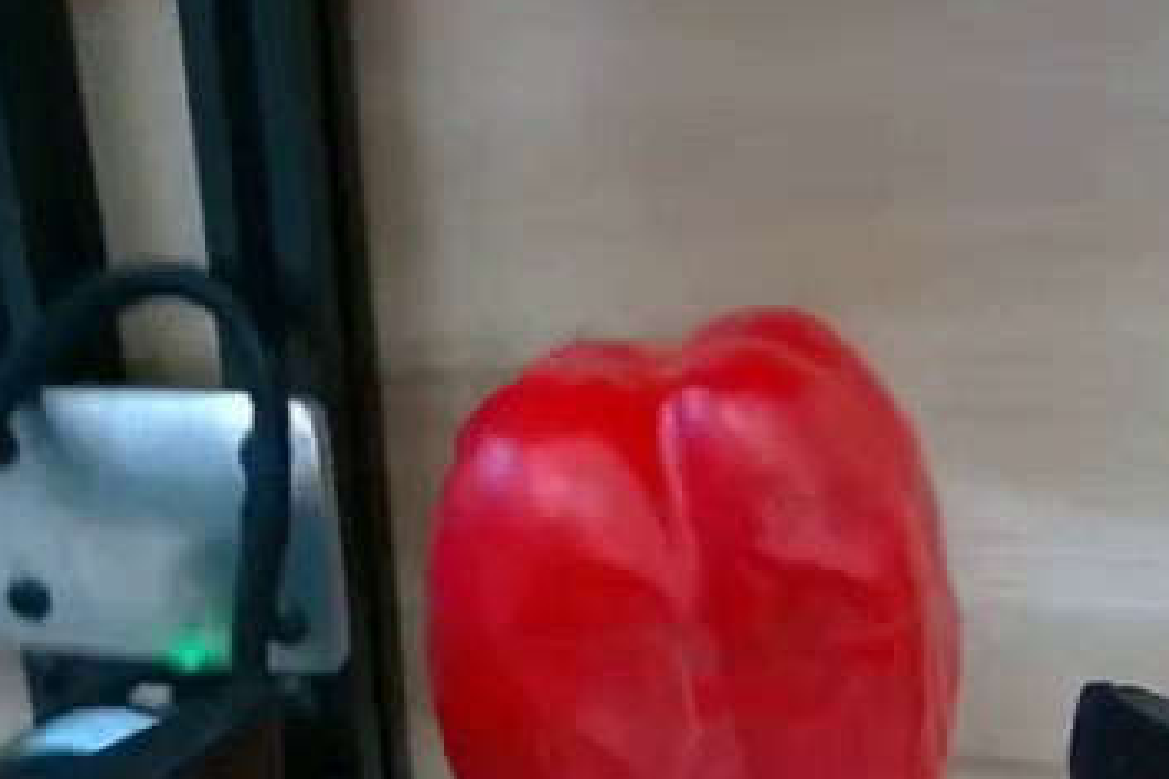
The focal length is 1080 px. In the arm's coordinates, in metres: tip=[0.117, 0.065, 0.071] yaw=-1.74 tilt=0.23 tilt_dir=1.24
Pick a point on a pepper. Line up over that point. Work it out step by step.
Pepper: pixel (697, 624)
Spot straight below the gripper: (711, 640)
Gap right in the picture ≈ -0.002 m
Gap up in the picture ≈ 0.002 m
Picture right, in the arm's axes = (cos(yaw), sin(yaw)) = (cos(-1.74), sin(-1.74)) = (-0.168, -0.986)
Picture up, in the arm's axes = (-sin(yaw), cos(yaw)) = (0.986, -0.168)
Move = gap right * picture right + gap up * picture up = -0.002 * (-0.168, -0.986) + 0.002 * (0.986, -0.168) = (0.002, 0.002) m
New position = tip + move = (0.117, 0.065) + (0.002, 0.002) = (0.119, 0.067) m
Distance to move = sqrt(0.002^2 + 0.002^2) = 0.003 m
Lined up to begin with (within 0.02 m)? 0.003 < 0.02, so yes
